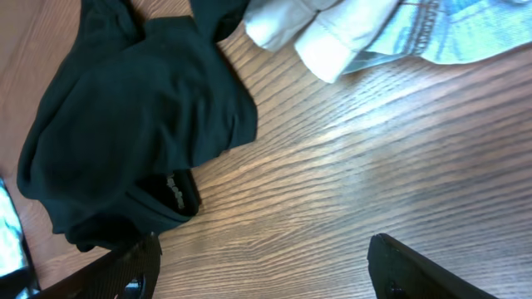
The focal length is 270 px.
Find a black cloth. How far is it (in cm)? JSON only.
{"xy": [146, 107], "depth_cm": 25.6}
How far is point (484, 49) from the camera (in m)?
0.156
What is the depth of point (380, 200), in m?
0.207
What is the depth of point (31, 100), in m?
0.480
